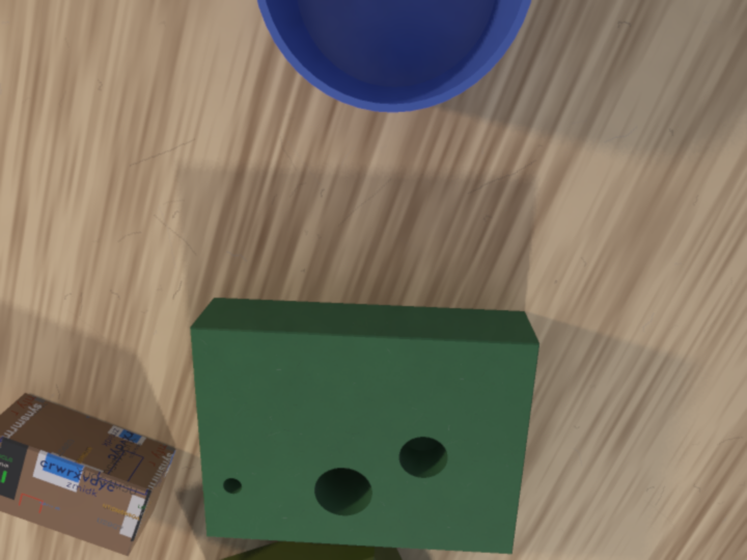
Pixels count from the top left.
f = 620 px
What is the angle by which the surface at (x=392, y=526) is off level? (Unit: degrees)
0
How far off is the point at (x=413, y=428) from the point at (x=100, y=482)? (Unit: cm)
11.7
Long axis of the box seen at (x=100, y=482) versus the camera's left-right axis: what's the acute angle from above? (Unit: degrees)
23
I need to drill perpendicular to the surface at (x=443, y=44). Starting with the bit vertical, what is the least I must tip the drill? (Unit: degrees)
0
